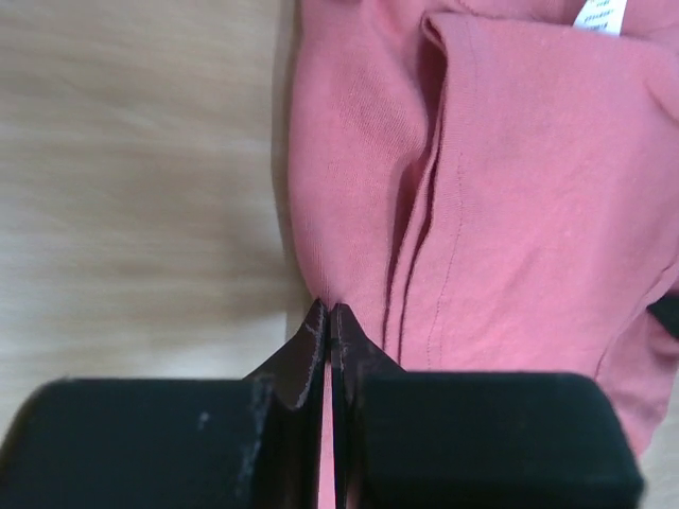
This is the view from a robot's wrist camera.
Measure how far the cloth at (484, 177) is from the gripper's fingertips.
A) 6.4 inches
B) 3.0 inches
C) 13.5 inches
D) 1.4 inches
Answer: B)
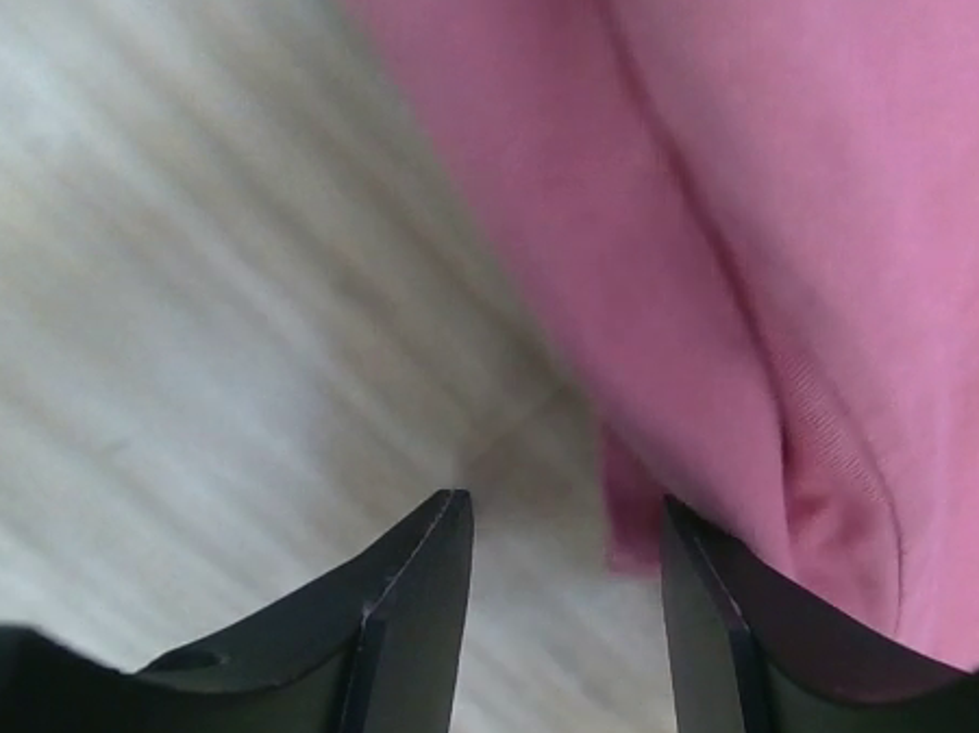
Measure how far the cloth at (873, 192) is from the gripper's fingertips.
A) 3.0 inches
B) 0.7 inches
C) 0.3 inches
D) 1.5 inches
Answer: A)
